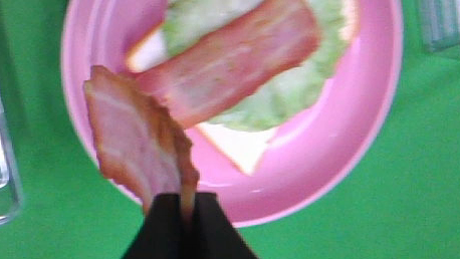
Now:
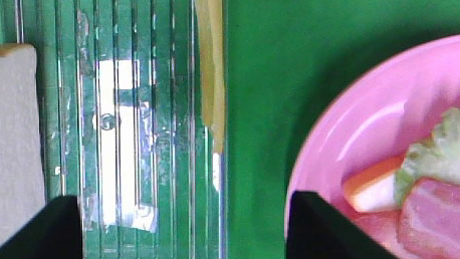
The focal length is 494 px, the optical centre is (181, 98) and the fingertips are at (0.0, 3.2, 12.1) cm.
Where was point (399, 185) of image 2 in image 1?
[167, 36]
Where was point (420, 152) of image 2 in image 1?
[178, 1]
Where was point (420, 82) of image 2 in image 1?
out of view
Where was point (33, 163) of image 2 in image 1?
out of view
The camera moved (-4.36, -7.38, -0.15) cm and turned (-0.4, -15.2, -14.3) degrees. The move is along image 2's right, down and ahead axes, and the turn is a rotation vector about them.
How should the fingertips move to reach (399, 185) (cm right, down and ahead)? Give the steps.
Match in image 1: (167, 36)
Lens distortion: small
Without the rotation = (167, 36) rotated by (0.4, 15.2, 14.3) degrees = (316, 46)
Disparity in y = 46 - 185 = -139 px
Pixels from centre = 46 - 98 = -52 px
Depth = (focal length * move down - pixels from centre * move ahead) / disparity = (494 * (-7.38) - (-52) * (-0.15)) / (-139) = (-3645.72 - 7.8) / (-139) = -3653.52 / (-139) = 26.3 cm
Right of the camera: about 11.4 cm
Down from the camera: about 4.6 cm
From the fingertips = (right, down, depth) - fingertips = (11.4, 4.6, 26.3) - (0.0, 3.2, 12.1) = (11.4, 1.4, 14.2) cm
Between the fingers? no
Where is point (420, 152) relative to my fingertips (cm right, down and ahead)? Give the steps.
Match in image 1: (178, 1)
Lens distortion: small
Without the rotation = (178, 1) rotated by (0.4, 15.2, 14.3) degrees = (337, 13)
Disparity in y = 13 - 152 = -139 px
Pixels from centre = 13 - 98 = -85 px
Depth = (focal length * move down - pixels from centre * move ahead) / disparity = (494 * (-7.38) - (-85) * (-0.15)) / (-139) = (-3645.72 - 12.75) / (-139) = -3658.47 / (-139) = 26.3 cm
Right of the camera: about 12.5 cm
Down from the camera: about 2.8 cm
From the fingertips = (right, down, depth) - fingertips = (12.5, 2.8, 26.3) - (0.0, 3.2, 12.1) = (12.5, -0.4, 14.2) cm
Between the fingers? no
